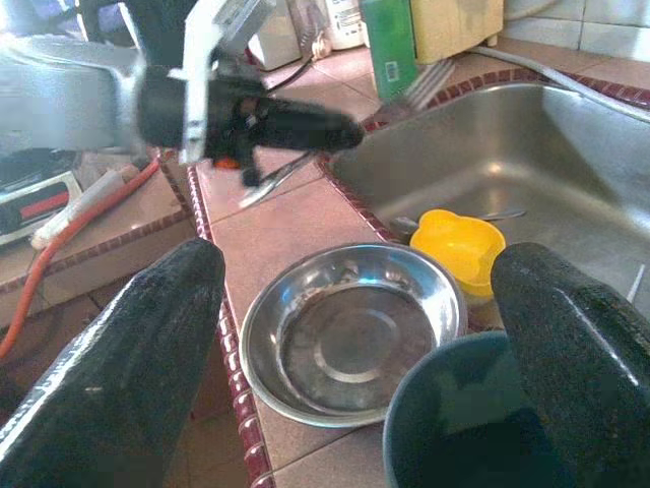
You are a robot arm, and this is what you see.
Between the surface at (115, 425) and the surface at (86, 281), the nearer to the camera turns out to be the surface at (115, 425).
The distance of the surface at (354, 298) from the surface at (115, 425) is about 10 inches.
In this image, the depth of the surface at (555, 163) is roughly 22 inches.
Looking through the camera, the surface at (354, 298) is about 12 inches away.
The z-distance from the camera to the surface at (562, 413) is 3 inches.
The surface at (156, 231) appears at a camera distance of 29 inches.
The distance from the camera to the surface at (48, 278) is 28 inches.
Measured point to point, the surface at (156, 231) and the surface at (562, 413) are 29 inches apart.
